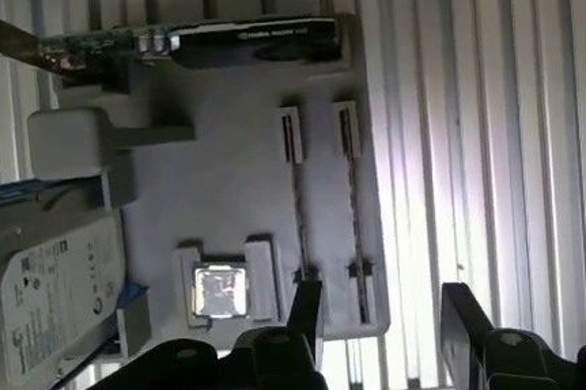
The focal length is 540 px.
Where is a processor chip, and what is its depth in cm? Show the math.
Pixel: (216, 288)
Opposite edges: (192, 291), (246, 291)
Span in the image = 246 − 192 = 54 px
Real span ≈ 3.5 cm
Depth = focal length × real span / span in the image = 540 × 3.5 / 54 = 35.0 cm
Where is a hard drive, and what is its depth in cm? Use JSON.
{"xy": [40, 288], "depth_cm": 26.4}
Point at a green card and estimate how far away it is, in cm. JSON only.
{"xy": [114, 44], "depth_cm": 28.9}
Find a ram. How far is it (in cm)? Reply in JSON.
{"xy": [351, 208], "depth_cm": 35.5}
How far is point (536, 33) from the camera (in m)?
0.359
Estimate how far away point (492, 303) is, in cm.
36.5
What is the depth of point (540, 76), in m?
0.361
